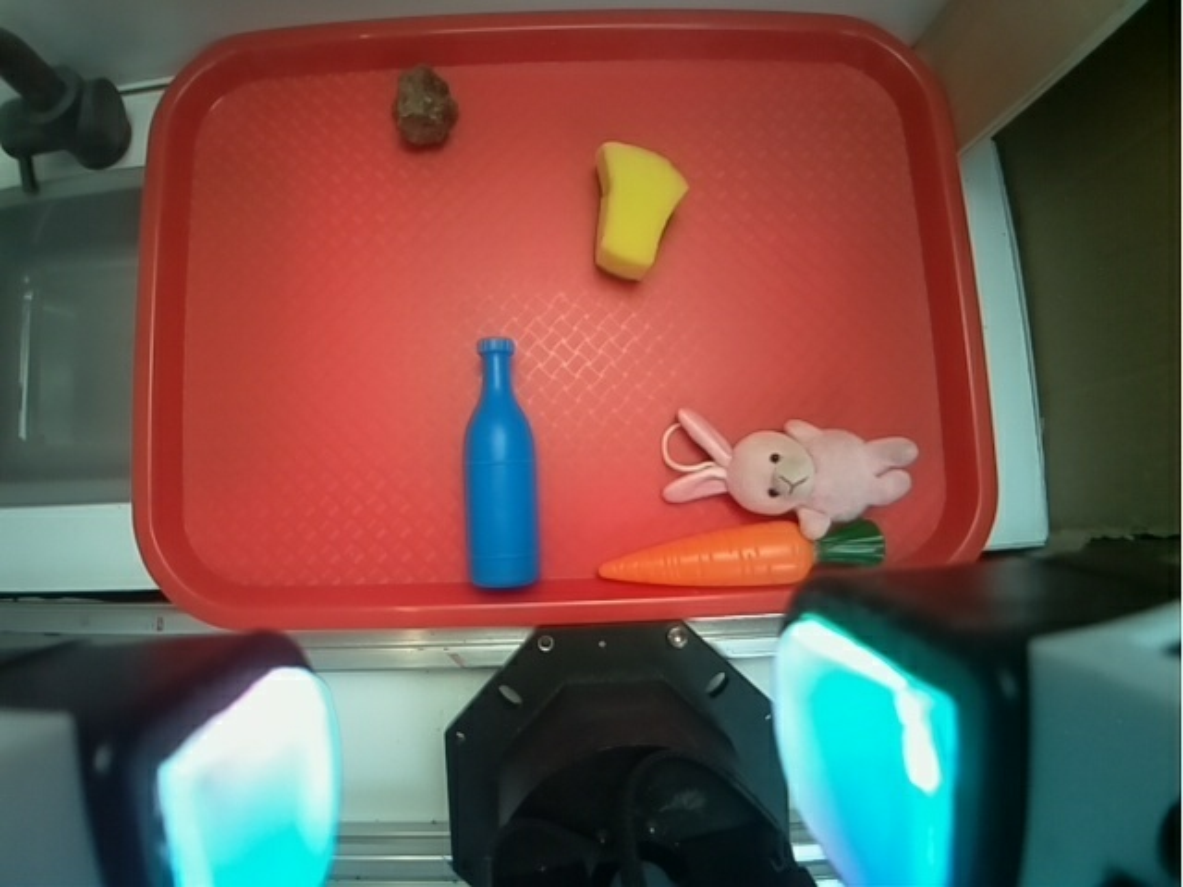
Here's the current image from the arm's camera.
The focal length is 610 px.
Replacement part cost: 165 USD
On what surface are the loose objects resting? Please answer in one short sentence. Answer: They are resting on a red tray with rounded corners.
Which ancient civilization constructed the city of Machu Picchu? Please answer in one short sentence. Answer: Machu Picchu was constructed by the Inca civilization.
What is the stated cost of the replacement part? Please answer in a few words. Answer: 165 USD
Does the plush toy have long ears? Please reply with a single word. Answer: Yes
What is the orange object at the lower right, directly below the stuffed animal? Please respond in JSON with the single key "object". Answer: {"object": "toy carrot"}
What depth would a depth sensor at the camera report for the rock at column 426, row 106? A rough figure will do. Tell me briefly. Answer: Somewhere near 0.29 m.
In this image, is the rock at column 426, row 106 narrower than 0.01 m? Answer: no
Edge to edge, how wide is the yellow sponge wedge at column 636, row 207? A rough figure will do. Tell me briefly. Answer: Just about 0.04 m.
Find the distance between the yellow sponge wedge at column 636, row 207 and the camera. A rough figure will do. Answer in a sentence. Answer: It's roughly 0.29 m from the lens.
